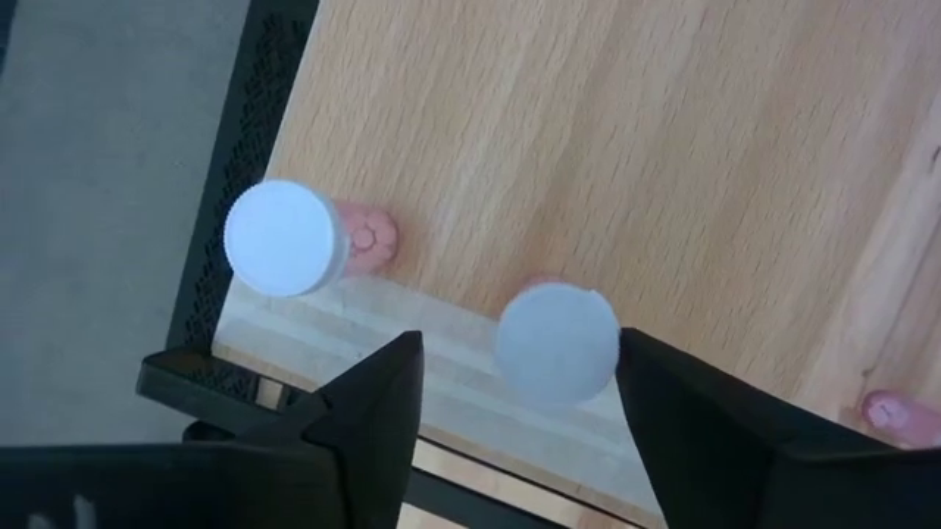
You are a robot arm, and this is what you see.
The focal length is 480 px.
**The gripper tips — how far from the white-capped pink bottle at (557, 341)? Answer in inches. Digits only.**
0.5

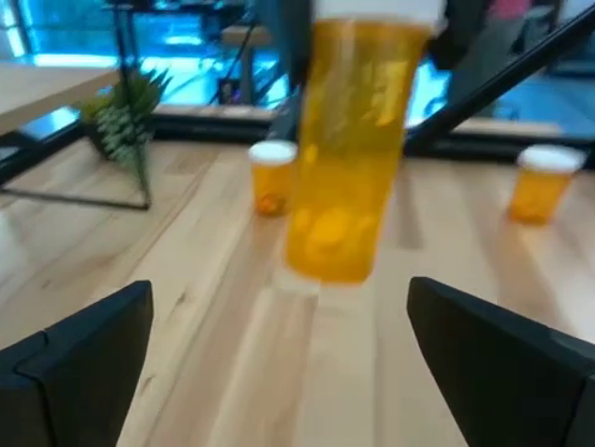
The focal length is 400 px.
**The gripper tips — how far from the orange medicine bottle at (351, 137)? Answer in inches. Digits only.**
1.9

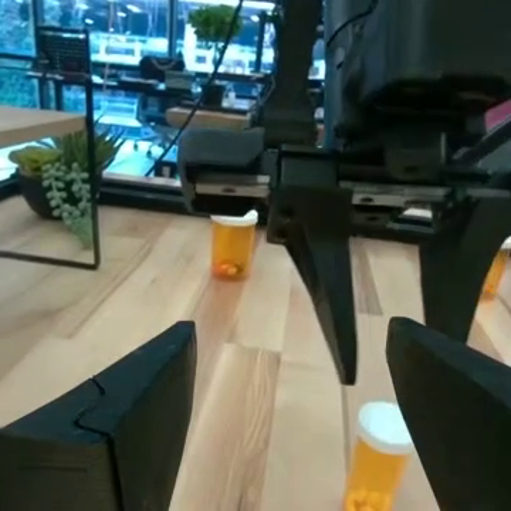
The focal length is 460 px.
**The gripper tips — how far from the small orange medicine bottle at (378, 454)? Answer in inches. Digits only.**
4.6

